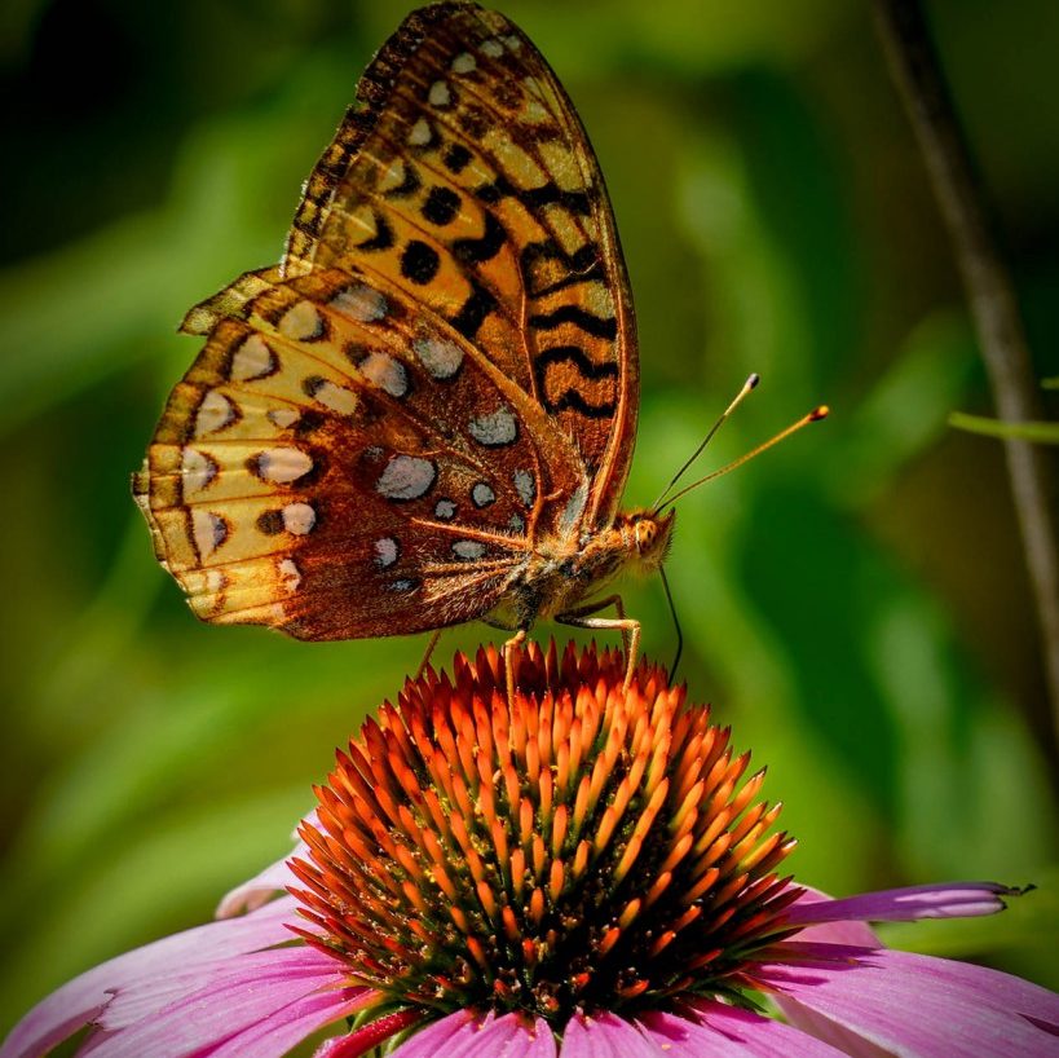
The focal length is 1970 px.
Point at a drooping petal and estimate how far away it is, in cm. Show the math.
Position in the image: (904, 903)
Edges: (788, 913), (1020, 890)
Size in the image = sqrt((1020 - 788)**2 + (913 - 890)**2) = 233 px
Physical size ~ 1.8 cm
Depth = focal length * physical size / size in the image = 1970 * 1.8 / 233 = 15.2 cm
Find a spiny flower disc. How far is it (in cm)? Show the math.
Position in the image: (545, 846)
Edges: (308, 842), (789, 846)
Size in the image = sqrt((789 - 308)**2 + (846 - 842)**2) = 481 px
Physical size ~ 3.6 cm
Depth = focal length * physical size / size in the image = 1970 * 3.6 / 481 = 14.7 cm
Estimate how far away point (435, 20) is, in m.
0.161
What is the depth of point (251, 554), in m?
0.165
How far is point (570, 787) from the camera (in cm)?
14.9
